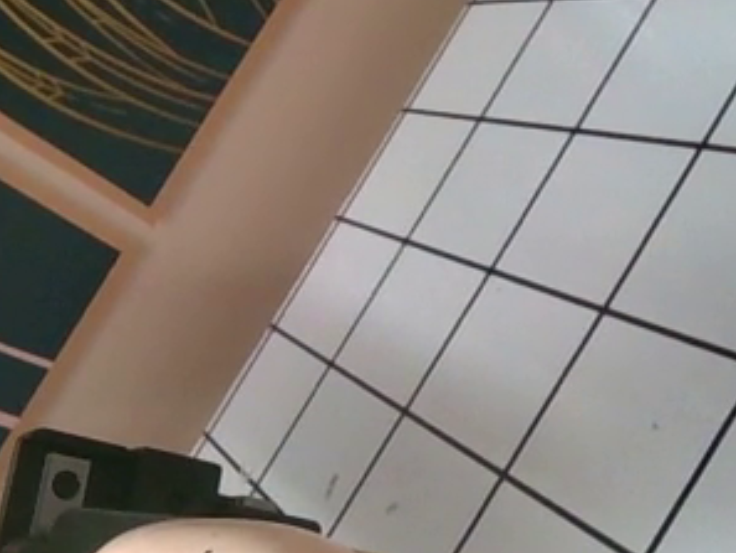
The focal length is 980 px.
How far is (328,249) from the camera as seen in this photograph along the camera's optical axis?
30.11 inches

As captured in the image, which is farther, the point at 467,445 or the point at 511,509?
the point at 467,445

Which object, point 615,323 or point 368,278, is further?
point 368,278

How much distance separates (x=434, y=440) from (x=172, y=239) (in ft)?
1.07

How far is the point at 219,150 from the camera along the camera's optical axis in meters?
0.80

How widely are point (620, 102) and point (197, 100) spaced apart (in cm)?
34.4

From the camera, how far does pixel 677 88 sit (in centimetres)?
56.6

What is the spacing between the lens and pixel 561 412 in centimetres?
50.6

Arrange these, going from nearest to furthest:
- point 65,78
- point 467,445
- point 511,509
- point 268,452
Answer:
point 511,509 < point 467,445 < point 268,452 < point 65,78

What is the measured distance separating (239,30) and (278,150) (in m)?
0.10

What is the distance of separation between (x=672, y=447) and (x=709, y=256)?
99 mm

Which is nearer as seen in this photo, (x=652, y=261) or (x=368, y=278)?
(x=652, y=261)

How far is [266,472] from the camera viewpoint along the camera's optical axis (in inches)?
26.56

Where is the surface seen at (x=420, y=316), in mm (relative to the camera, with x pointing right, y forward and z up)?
(32, 635, -26)

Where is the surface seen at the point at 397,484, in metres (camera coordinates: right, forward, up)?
(0.017, 0.568, -0.121)

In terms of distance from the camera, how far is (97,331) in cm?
78.0

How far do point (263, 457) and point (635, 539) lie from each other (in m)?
0.32

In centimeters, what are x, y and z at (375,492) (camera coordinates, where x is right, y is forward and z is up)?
(0.4, 58.0, -12.8)

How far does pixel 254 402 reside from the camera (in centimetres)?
73.2

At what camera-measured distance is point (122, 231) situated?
30.57 inches

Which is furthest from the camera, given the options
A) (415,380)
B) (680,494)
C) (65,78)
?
(65,78)

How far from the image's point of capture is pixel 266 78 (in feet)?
2.64

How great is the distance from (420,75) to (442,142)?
10.1 centimetres
